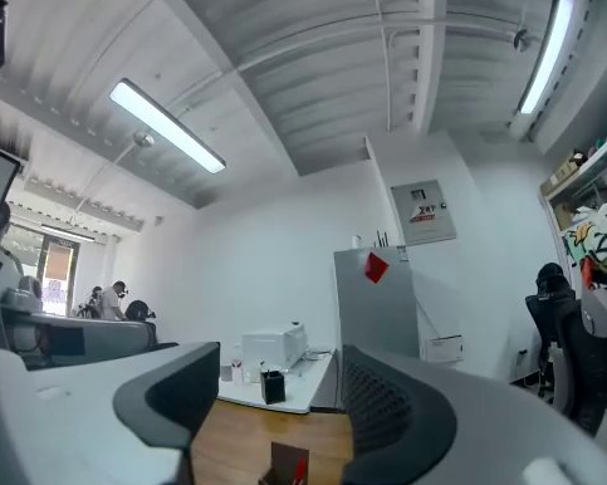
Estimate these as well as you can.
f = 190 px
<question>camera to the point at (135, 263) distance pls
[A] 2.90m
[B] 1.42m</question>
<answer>[A] 2.90m</answer>
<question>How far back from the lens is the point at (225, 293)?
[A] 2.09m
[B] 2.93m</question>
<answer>[A] 2.09m</answer>
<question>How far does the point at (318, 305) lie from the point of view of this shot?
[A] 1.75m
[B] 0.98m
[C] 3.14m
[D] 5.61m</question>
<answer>[A] 1.75m</answer>
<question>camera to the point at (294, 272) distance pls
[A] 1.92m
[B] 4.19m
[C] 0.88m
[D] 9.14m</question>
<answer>[A] 1.92m</answer>
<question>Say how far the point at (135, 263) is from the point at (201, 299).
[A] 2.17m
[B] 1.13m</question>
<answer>[A] 2.17m</answer>
